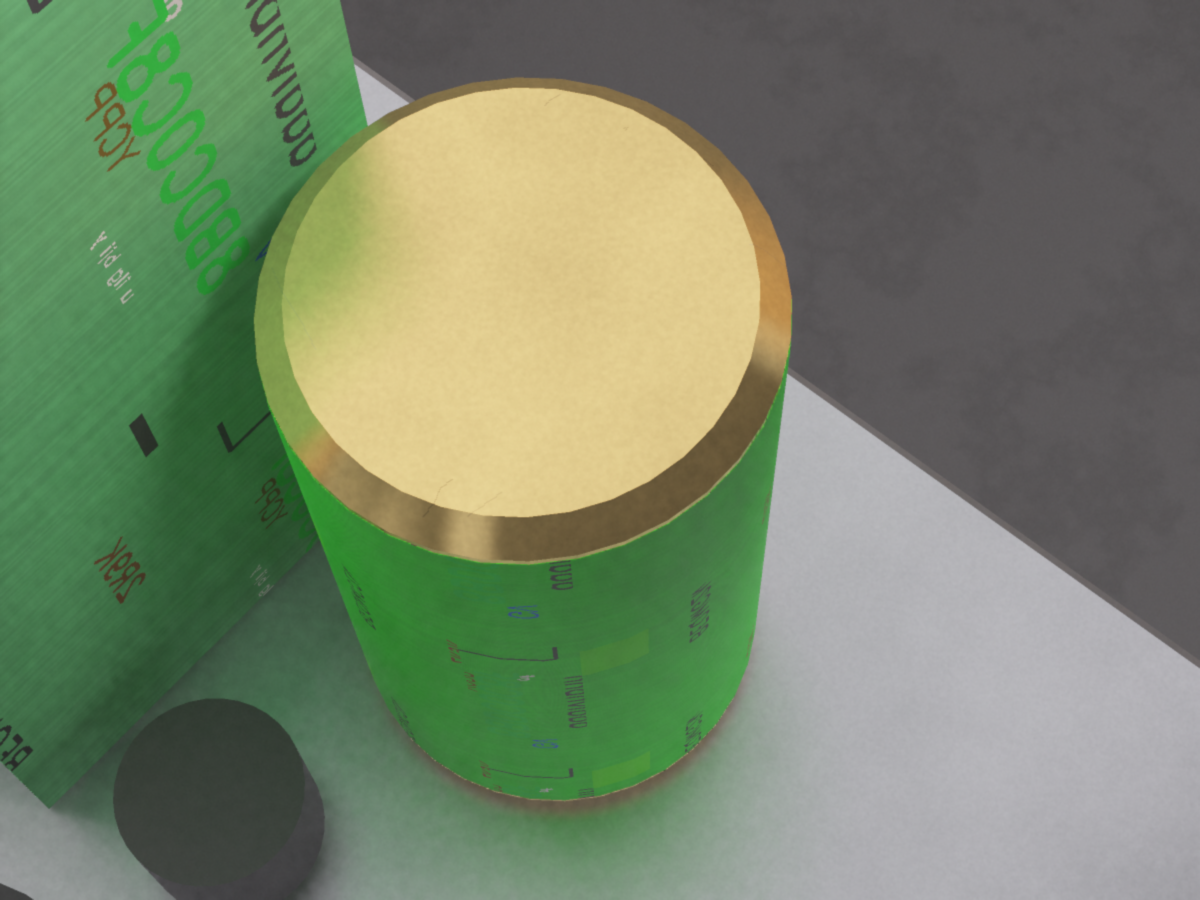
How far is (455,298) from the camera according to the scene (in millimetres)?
278

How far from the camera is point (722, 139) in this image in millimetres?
1164

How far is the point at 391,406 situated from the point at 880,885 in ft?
0.469

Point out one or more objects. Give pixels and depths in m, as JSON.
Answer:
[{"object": "cylinder", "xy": [219, 803], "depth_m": 0.355}]

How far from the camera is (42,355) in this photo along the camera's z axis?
0.924 feet

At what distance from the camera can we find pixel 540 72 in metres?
1.182

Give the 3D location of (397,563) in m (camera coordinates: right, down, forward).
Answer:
(-0.025, 0.014, 0.280)

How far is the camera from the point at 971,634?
38.7cm

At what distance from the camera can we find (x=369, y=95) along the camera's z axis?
0.431 metres

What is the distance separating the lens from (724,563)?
0.995ft

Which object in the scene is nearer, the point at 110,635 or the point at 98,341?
the point at 98,341

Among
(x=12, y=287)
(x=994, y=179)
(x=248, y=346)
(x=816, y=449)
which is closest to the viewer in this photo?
(x=12, y=287)

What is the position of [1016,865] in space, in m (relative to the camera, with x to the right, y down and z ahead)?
(0.068, 0.067, 0.372)

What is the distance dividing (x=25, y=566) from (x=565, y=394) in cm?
8.9

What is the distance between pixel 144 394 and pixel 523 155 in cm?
6.4

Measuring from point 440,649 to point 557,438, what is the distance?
0.050 meters

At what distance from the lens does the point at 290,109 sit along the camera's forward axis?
290 millimetres

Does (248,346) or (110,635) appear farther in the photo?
(110,635)
